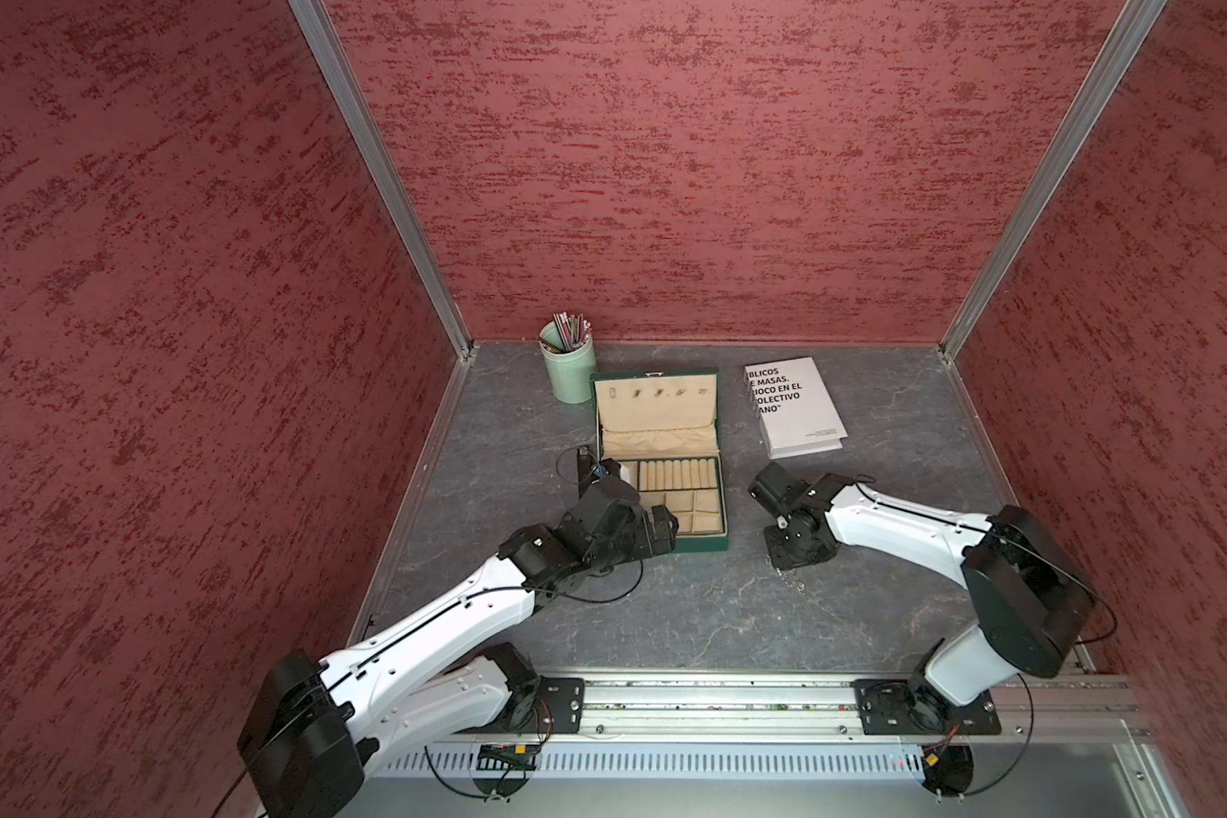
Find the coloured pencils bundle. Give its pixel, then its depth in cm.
(572, 330), 106.1 cm
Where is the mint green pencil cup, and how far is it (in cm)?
(572, 373), 103.2 cm
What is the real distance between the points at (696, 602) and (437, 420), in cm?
71.0
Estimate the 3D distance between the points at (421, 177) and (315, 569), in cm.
69.9
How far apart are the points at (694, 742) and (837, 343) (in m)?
0.888
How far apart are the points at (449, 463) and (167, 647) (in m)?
0.500
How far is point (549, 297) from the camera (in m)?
1.167
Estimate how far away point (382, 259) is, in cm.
95.0
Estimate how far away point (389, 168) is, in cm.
91.9
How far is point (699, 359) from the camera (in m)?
1.209
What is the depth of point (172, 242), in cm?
55.6
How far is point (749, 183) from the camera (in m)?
0.946
